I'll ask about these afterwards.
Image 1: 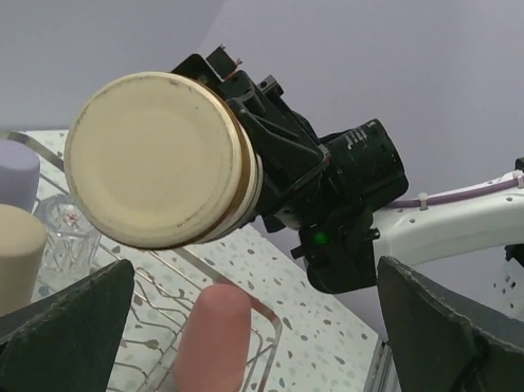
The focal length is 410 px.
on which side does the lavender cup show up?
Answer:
left
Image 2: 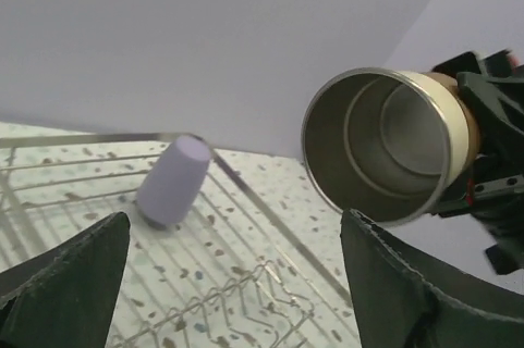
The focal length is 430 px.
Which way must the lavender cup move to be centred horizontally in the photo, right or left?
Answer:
right
